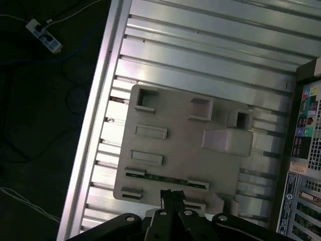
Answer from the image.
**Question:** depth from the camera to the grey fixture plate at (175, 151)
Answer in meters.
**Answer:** 0.354

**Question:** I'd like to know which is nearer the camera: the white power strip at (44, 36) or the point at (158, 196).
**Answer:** point at (158, 196)

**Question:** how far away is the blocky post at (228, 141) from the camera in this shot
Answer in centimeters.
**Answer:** 22.2

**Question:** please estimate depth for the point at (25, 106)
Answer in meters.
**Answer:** 1.166

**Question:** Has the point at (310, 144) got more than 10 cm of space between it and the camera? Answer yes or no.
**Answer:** yes

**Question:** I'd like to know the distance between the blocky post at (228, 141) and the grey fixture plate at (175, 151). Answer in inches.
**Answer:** 5.7

